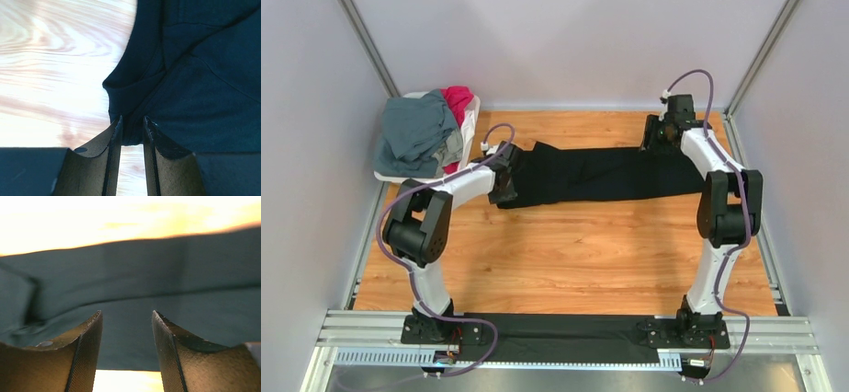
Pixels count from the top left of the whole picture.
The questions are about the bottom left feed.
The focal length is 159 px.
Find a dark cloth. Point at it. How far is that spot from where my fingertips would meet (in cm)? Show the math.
Where the fingertips would meet: pixel (127, 315), depth ≈ 14.9 cm
Dark cloth: pixel (134, 277), depth ≈ 22.5 cm
Forward = object depth - fingertip depth = 22.5 - 14.9 = 7.6 cm
Right of the fingertips ≈ 1.0 cm
Down from the fingertips ≈ -4.2 cm
Total distance = sqrt(forward^2 + right^2 + down^2) = sqrt(7.6^2 + 1.0^2 + (-4.2)^2) = 8.7 cm
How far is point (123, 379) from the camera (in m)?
0.267
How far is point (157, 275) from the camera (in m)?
0.216
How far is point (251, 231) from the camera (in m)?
0.179
